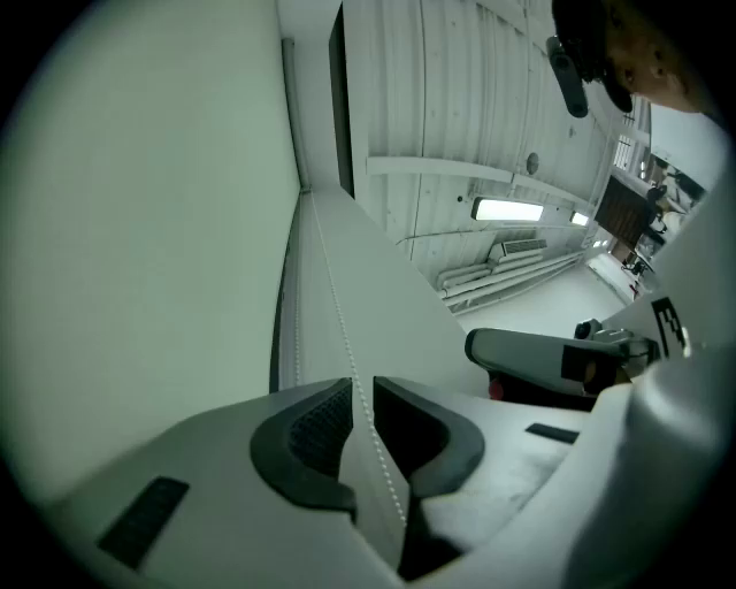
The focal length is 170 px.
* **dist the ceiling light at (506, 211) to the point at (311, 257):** 1.90 m
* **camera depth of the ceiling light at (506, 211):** 1.33 m
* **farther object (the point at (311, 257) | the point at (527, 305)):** the point at (527, 305)
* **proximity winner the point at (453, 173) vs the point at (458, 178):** the point at (453, 173)
